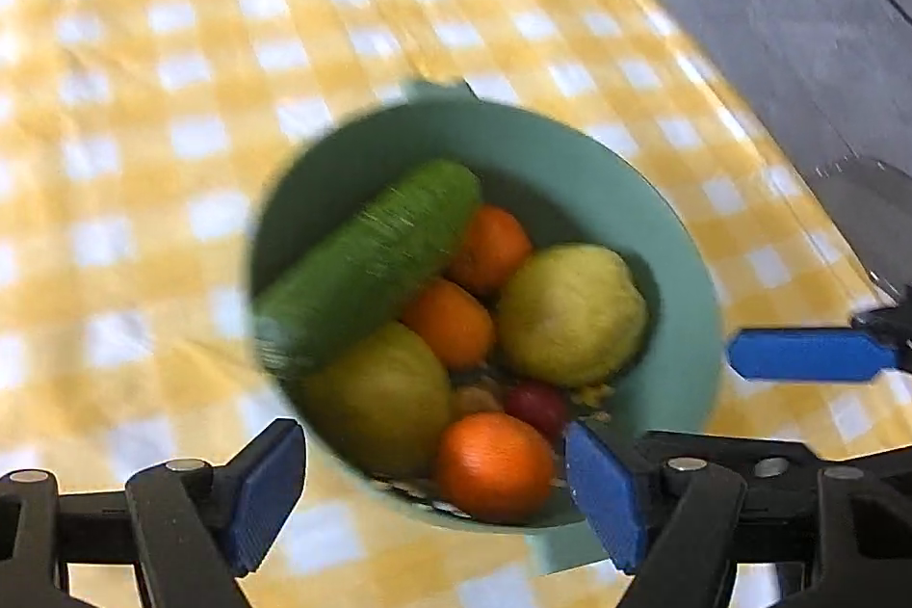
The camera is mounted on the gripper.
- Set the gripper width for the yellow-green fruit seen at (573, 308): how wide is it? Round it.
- 7 cm
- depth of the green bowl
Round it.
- 35 cm
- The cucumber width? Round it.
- 4 cm
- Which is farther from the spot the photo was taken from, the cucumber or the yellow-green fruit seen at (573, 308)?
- The yellow-green fruit
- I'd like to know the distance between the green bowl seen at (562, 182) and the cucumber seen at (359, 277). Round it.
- 14 cm
